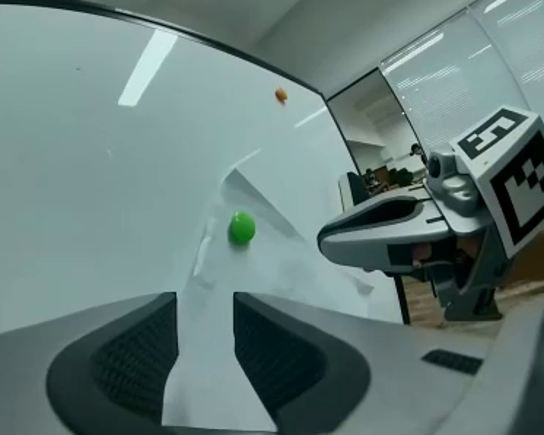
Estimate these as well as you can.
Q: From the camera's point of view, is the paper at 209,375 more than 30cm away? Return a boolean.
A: false
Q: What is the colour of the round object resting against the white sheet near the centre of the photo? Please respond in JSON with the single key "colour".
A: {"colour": "green"}
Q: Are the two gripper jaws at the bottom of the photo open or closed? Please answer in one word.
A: Open
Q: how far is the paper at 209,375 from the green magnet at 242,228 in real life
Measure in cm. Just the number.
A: 12.7
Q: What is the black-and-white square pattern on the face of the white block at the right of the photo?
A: It is a fiducial marker.
